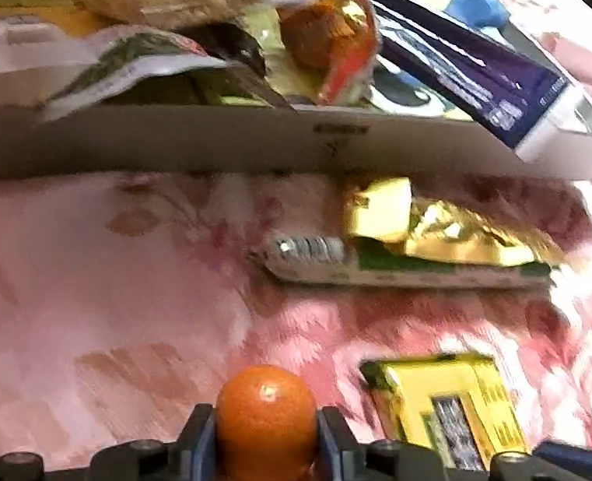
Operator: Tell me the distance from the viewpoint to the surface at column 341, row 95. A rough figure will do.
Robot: 10 in
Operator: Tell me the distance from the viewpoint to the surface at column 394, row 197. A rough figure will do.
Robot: 9 in
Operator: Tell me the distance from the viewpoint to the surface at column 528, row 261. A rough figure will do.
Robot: 9 in
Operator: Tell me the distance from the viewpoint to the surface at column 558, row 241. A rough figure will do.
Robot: 12 in
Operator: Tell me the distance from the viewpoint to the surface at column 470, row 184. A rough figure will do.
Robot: 12 in
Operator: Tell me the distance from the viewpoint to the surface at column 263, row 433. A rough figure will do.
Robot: 5 in
